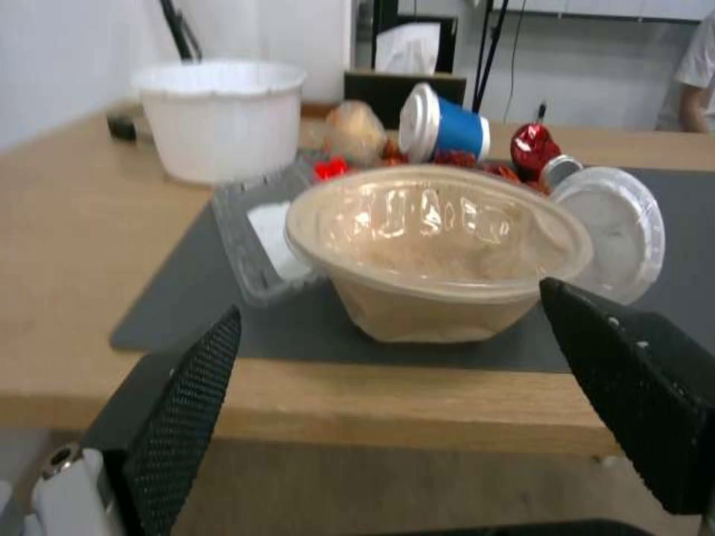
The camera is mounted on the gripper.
range to point (51, 182) - 442 mm
proximity winner point (410, 59) vs point (632, 85) - point (410, 59)
est. distance point (51, 182) to point (25, 351) - 288 mm
farther item, point (417, 461) vs point (548, 257) - point (417, 461)
point (25, 351) depth (from camera) - 237 mm
depth to point (469, 464) - 1060 mm
distance from point (410, 59) to point (548, 257) - 528 mm
